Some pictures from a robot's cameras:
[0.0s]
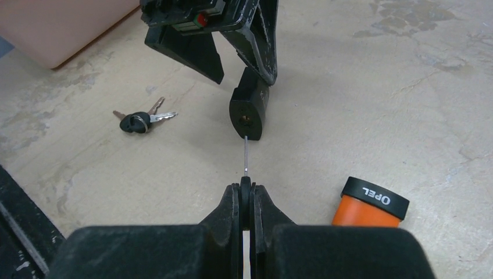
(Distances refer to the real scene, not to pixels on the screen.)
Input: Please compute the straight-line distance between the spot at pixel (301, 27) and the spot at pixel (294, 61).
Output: approx. 65 mm
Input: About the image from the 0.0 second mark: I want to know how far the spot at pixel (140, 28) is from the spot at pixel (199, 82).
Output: approx. 184 mm
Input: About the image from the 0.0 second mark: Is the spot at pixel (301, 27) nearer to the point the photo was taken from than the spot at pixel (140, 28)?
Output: yes
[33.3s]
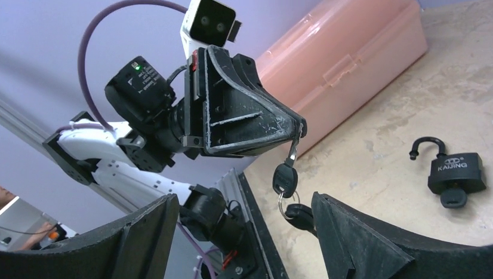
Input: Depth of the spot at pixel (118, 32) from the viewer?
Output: approx. 645 mm
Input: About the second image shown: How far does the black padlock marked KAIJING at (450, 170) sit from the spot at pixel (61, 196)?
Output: approx. 1067 mm
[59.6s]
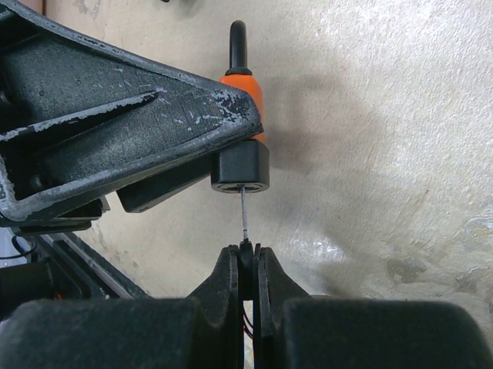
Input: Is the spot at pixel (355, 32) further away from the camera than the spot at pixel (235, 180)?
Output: yes
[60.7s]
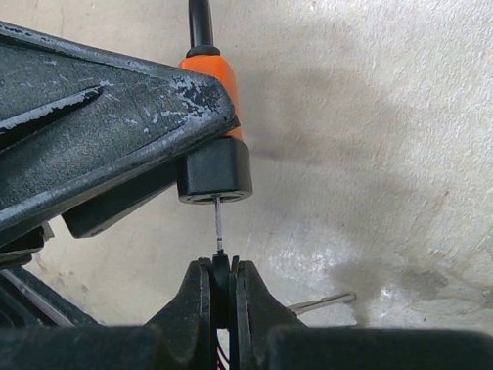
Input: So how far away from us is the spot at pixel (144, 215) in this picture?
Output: approx. 256 mm
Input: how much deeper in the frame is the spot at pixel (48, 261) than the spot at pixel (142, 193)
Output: approx. 179 mm
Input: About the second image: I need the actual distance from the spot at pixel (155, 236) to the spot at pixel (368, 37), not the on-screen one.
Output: approx. 572 mm
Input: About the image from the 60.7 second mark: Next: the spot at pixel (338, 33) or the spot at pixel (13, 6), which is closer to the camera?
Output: the spot at pixel (338, 33)
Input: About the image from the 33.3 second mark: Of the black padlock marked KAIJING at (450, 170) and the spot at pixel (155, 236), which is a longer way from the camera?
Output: the black padlock marked KAIJING at (450, 170)
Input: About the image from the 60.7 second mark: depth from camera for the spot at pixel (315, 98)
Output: approx. 178 mm
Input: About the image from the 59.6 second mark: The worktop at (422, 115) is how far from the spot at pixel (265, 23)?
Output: approx. 102 mm
